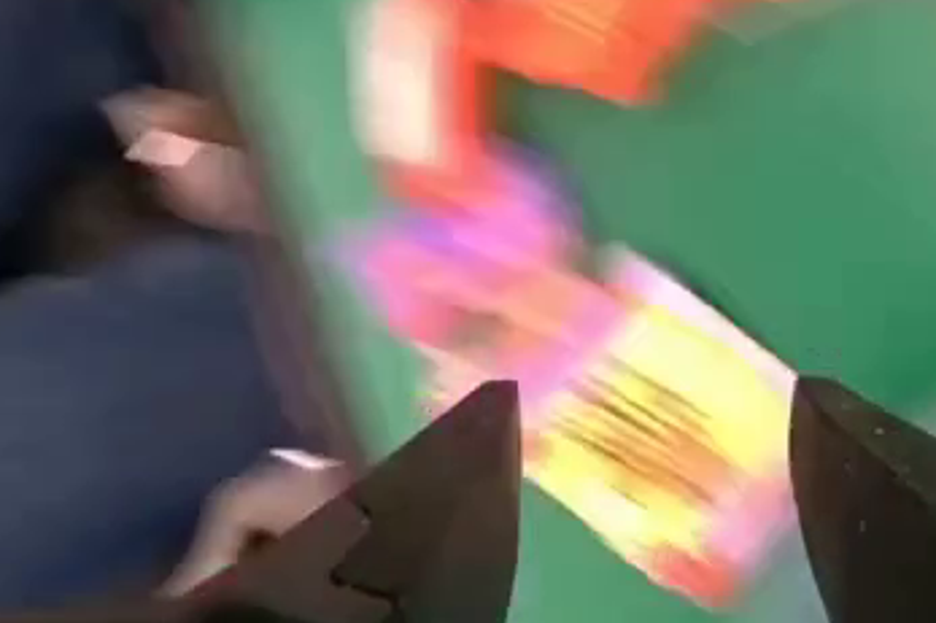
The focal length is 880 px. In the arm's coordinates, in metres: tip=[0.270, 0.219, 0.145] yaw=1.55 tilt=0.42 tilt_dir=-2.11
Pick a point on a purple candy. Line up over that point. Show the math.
Purple candy: pixel (443, 265)
Going straight down, the gripper lands at: (799, 263)
Error right in the image ≈ -0.099 m
Error up in the image ≈ -0.003 m
Image right, in the arm's axes = (cos(yaw), sin(yaw)) = (cos(1.55), sin(1.55)) = (0.021, 1.000)
Image up, in the arm's axes = (-sin(yaw), cos(yaw)) = (-1.000, 0.021)
Move = error right × image right + error up × image up = -0.099 × (0.021, 1.000) + (-0.003) × (-1.000, 0.021) = (0.001, -0.099) m
New position = tip + move = (0.270, 0.219) + (0.001, -0.099) = (0.271, 0.120) m
Distance to move = √(0.001² + (-0.099)²) = 0.099 m
Lined up before moving (within 0.02 m)? 0.099 ≥ 0.02, so no
